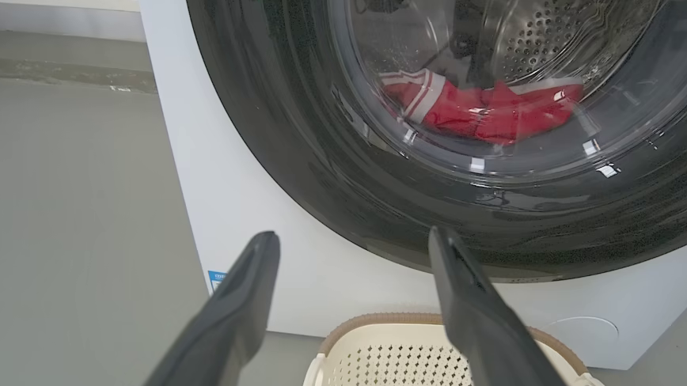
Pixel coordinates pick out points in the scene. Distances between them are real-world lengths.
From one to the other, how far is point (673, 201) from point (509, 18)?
7.96 inches

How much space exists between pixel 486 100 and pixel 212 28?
0.26m

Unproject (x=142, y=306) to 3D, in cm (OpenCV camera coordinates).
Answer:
(-28.6, 16.2, 58.1)

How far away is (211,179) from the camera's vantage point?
0.39m

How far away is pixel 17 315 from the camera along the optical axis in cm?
55.9

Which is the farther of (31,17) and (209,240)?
(31,17)

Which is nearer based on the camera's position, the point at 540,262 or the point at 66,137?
the point at 540,262

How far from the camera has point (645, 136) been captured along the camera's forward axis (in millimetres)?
298

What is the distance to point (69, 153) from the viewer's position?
2.766ft

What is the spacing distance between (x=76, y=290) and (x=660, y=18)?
0.77 m

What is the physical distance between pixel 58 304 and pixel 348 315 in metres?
0.42

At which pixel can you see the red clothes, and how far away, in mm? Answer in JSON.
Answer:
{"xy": [485, 113], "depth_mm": 383}

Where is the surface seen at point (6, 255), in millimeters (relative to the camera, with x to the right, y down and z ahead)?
(-533, 98, 637)

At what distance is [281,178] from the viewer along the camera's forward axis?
336 mm

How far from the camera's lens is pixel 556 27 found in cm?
32.6

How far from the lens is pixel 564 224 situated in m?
0.33

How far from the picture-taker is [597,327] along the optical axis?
0.46 meters

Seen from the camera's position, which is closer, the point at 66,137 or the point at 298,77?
the point at 298,77
